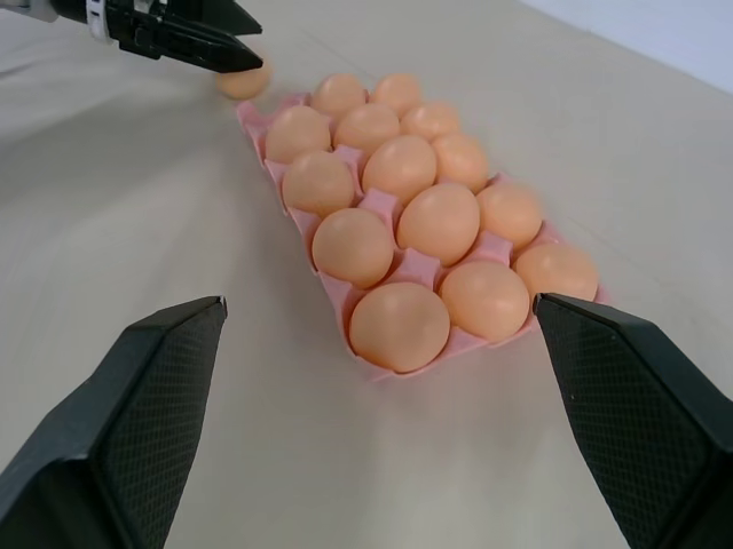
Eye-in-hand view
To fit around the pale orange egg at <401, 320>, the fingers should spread 40 mm.
